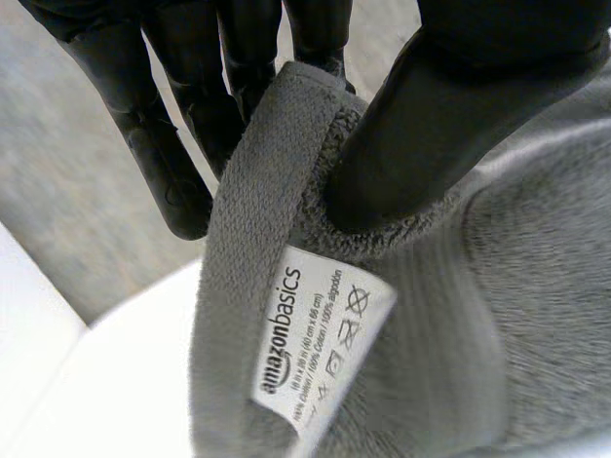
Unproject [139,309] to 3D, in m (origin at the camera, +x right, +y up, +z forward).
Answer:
(-0.237, -0.115, 0.544)

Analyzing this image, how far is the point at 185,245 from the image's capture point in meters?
0.613

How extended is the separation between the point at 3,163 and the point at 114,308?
258 mm

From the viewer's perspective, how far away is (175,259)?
2.015 ft

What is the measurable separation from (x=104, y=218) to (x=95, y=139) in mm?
116

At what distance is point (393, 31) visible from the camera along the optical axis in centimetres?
61.7

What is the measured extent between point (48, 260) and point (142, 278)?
0.136m

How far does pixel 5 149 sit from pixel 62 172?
7.5cm

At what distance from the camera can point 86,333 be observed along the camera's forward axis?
1.826 ft

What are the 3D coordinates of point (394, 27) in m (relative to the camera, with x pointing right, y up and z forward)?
(0.143, 0.325, 0.616)

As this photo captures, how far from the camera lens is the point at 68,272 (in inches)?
22.80

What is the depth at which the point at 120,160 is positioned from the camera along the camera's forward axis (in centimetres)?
56.2

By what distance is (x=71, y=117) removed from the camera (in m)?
0.534

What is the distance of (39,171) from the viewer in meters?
0.539

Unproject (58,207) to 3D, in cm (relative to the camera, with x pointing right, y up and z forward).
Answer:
(-36.1, 3.2, 55.6)

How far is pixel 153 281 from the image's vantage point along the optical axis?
2.006 feet

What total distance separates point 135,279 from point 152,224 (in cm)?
9.3

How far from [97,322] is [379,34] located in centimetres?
63.1
